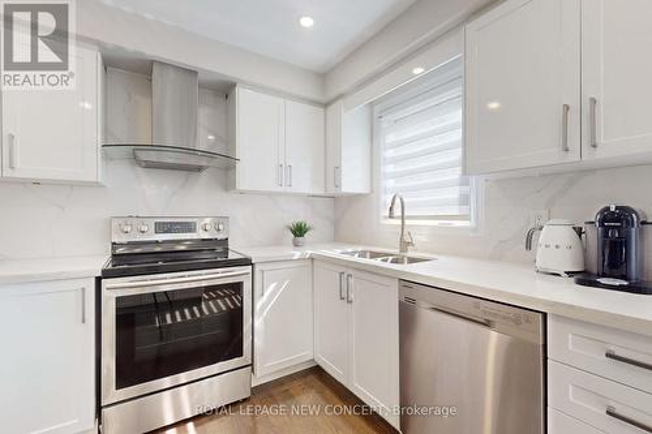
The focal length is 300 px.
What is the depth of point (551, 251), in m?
1.318
